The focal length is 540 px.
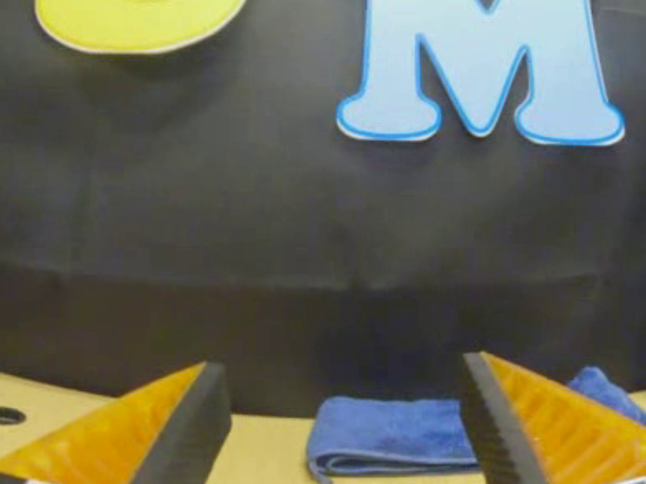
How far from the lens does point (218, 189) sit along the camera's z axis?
1.921 ft

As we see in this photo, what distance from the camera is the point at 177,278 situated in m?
0.584

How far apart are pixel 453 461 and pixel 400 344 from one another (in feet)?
0.614

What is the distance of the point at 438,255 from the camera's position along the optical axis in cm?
59.8

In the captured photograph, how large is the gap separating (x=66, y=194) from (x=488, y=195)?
500 mm

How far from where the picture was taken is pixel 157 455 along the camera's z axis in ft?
0.334

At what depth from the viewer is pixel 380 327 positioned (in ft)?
1.968

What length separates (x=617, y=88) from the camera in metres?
0.613

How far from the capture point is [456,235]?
1.967 ft

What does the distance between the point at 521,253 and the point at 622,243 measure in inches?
5.86

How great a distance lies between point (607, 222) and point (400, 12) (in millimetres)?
408

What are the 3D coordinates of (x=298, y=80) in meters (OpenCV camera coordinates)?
(-0.030, -0.215, 0.593)

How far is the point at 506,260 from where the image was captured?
1.976 ft

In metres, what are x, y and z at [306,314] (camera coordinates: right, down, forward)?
(-0.019, 0.095, 0.595)

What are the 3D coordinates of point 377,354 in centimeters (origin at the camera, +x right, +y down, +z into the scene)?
(6.2, 15.1, 60.2)

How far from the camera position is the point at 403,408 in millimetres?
566

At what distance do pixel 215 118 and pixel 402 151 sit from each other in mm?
222

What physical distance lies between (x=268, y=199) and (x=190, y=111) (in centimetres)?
14.9
